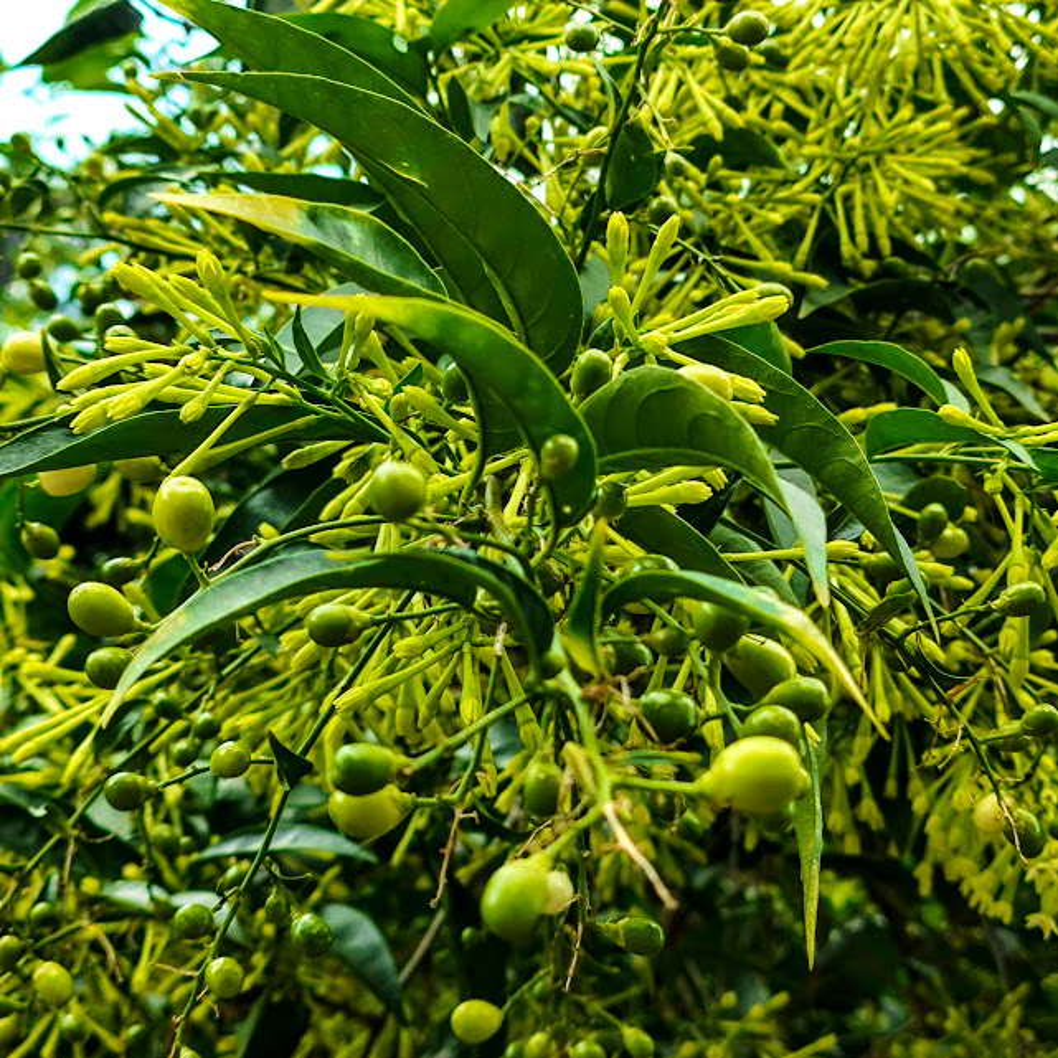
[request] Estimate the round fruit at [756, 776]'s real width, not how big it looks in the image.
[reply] 1cm or so.
